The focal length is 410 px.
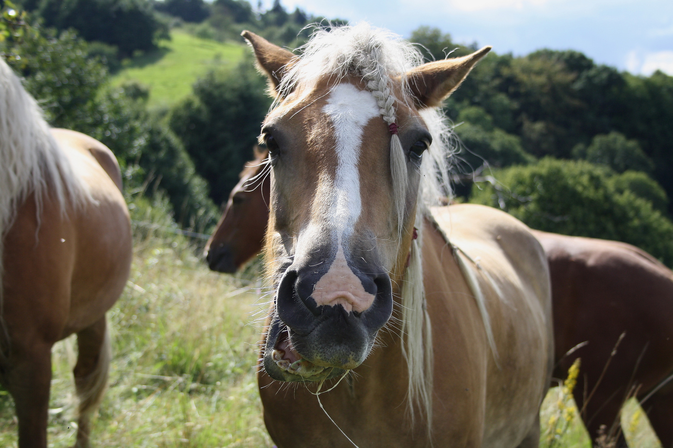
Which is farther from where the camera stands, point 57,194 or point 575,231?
point 575,231

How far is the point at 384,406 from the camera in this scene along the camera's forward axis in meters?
1.58

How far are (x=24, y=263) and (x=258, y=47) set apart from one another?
5.19ft

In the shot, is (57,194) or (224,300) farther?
(224,300)

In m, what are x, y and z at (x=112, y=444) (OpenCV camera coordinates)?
(-1.56, 1.54, 2.85)

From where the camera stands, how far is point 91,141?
3756mm

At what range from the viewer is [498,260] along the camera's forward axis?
2.62 meters

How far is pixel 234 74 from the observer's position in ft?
112

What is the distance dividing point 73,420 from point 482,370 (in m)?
3.04

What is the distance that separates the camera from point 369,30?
5.15 ft

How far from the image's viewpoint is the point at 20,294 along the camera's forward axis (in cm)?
203

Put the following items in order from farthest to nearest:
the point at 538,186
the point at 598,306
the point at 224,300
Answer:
the point at 538,186 → the point at 224,300 → the point at 598,306

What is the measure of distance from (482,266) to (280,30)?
5268 cm

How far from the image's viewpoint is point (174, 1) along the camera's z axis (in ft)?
223

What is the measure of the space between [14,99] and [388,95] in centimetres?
213

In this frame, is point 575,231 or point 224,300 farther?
point 575,231

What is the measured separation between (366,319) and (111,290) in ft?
8.24

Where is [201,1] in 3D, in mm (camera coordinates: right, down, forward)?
(-24560, -40405, 74250)

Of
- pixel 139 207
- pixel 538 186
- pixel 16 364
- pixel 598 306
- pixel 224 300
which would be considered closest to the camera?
pixel 16 364

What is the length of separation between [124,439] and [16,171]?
1935 mm

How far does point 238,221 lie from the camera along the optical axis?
14.0 ft

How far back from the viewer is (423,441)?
1.57 meters

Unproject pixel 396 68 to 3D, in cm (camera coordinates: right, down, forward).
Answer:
(23, -59, 156)
